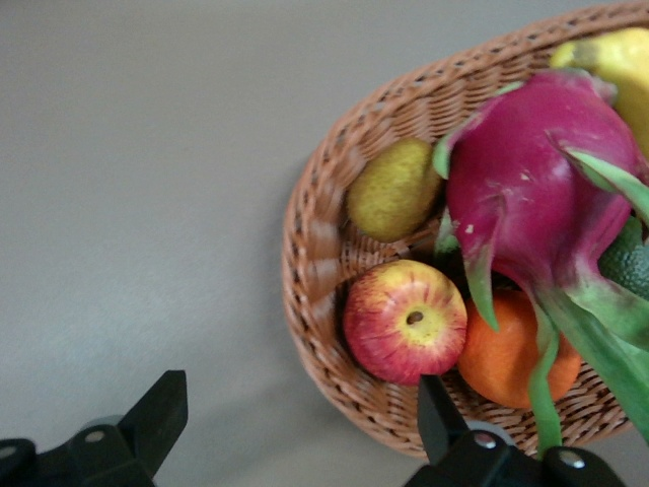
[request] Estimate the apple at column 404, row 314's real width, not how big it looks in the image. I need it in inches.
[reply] 2.7 inches
